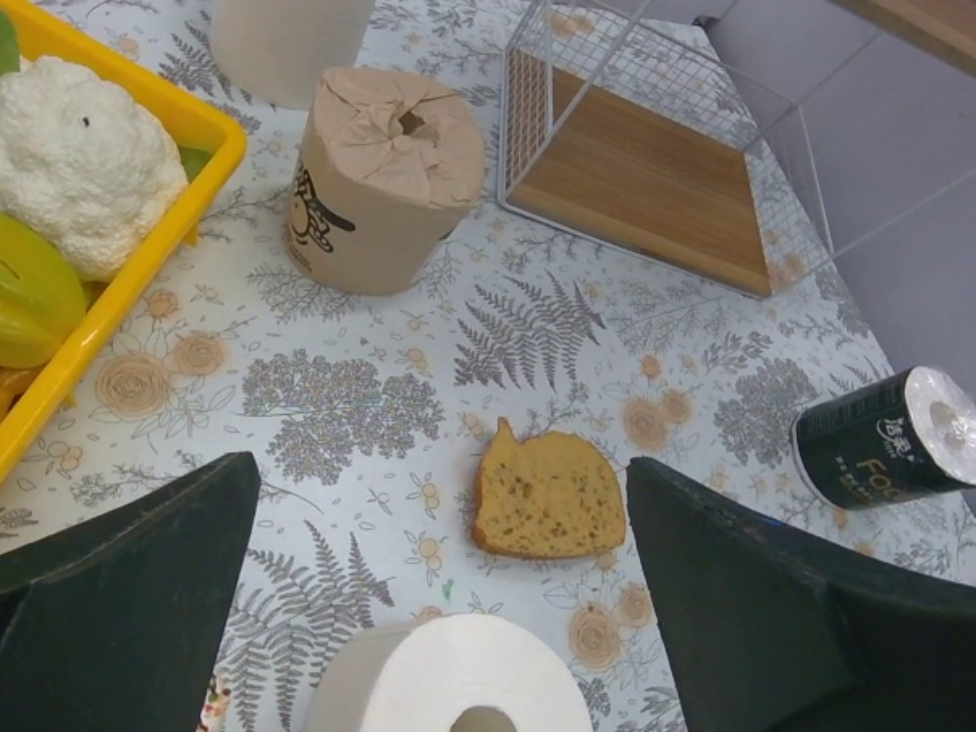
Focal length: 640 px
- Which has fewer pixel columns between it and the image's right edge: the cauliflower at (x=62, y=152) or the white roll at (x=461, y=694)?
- the white roll
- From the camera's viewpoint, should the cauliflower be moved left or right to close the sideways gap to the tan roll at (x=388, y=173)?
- right
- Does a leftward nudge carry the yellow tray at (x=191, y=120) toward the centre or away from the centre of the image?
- away from the centre
